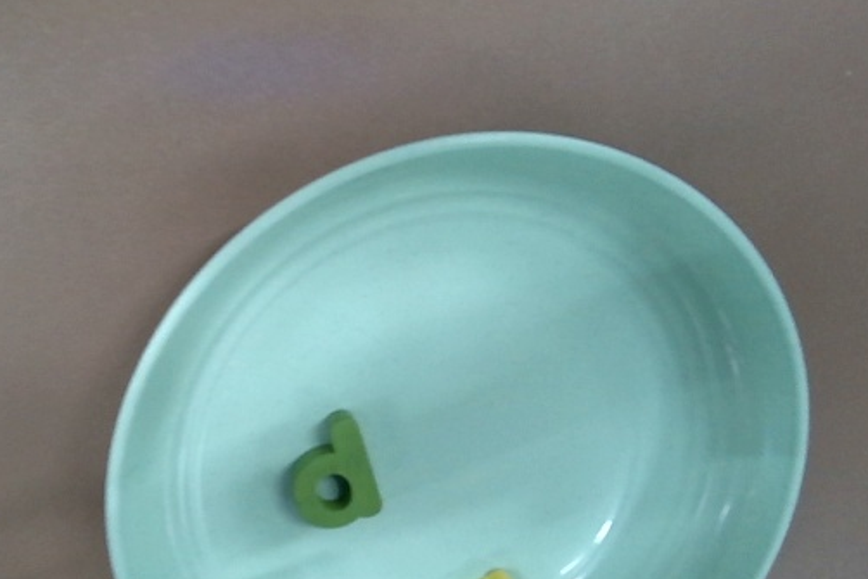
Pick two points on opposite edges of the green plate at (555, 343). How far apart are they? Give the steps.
Actual size: about 19.3 cm
Edges: (113, 563), (797, 341)
Size in pixels = sqrt((797 - 113)^2 + (563 - 341)^2) = 719 px
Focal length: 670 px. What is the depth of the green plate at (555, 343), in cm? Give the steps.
Depth = focal length * actual size / size in pixels = 670 * 19.3 / 719 = 18.0 cm
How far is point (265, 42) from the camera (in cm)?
16.7
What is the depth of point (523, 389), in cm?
20.1
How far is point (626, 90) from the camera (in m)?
0.184
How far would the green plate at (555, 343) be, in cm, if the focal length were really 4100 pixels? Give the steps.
Depth = focal length * actual size / size in pixels = 4100 * 19.3 / 719 = 110.1 cm
